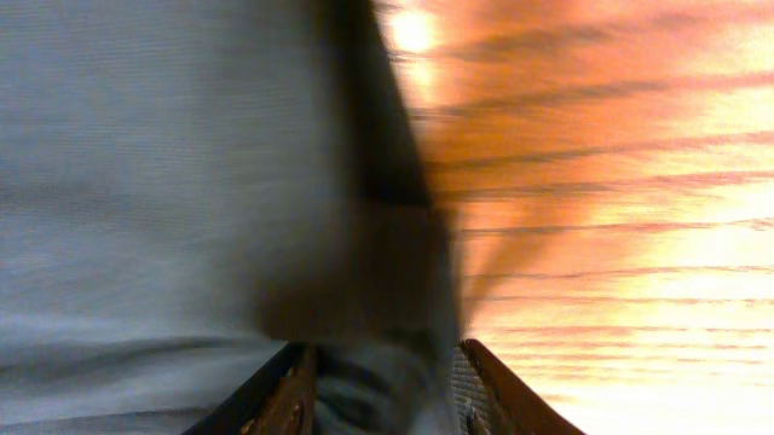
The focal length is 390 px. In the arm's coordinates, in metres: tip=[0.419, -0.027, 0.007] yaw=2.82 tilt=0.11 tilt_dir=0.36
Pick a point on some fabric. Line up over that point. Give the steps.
Fabric: at (159, 181)
Going straight down, the gripper lands at: (387, 320)
Error right in the picture ≈ -0.056 m
Error up in the picture ≈ 0.038 m
Picture right, in the arm's axes = (cos(yaw), sin(yaw)) = (cos(2.82), sin(2.82)) = (-0.949, 0.316)
Picture up, in the arm's axes = (-sin(yaw), cos(yaw)) = (-0.316, -0.949)
Move = error right * picture right + error up * picture up = -0.056 * (-0.949, 0.316) + 0.038 * (-0.316, -0.949) = (0.041, -0.054) m
Target = tip + move = (0.419, -0.027) + (0.041, -0.054) = (0.460, -0.081) m
Length of the move = sqrt(0.041^2 + (-0.054)^2) = 0.068 m
Lined up already (within 0.02 m)? 0.068 >= 0.02, so no
